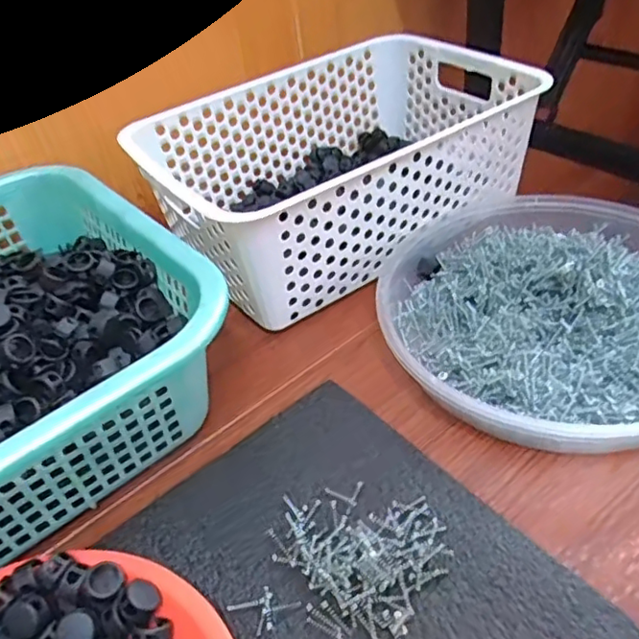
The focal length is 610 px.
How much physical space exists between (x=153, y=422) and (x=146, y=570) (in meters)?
0.083

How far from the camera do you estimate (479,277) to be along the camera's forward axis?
0.433m

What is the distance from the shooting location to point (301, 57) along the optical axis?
64.1 cm

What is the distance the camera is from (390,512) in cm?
32.4

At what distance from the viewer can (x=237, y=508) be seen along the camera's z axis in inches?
13.45

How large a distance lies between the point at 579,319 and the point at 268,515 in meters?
0.237

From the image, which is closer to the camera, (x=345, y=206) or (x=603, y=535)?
(x=603, y=535)

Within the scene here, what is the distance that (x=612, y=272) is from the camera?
405 mm

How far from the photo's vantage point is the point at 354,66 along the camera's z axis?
0.590 m

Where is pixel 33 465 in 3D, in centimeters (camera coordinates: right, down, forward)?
(-14.1, 7.2, 30.0)

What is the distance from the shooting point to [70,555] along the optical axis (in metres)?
0.295

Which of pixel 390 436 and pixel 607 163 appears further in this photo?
pixel 607 163

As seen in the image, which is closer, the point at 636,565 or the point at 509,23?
the point at 636,565

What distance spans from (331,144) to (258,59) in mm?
113

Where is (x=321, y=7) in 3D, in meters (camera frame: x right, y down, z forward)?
(0.003, -0.326, 0.634)

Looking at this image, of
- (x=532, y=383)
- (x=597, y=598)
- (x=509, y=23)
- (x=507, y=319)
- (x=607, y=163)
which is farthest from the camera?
(x=509, y=23)

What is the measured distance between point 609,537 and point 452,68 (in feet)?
1.382

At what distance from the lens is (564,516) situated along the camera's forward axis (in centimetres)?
32.1

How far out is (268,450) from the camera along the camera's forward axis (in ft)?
1.205

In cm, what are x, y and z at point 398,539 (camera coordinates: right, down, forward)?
(4.0, 11.2, 31.0)

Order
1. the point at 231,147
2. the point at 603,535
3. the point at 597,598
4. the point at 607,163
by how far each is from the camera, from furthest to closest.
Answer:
the point at 607,163, the point at 231,147, the point at 603,535, the point at 597,598

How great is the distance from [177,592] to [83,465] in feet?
0.293

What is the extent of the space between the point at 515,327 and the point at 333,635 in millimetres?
220
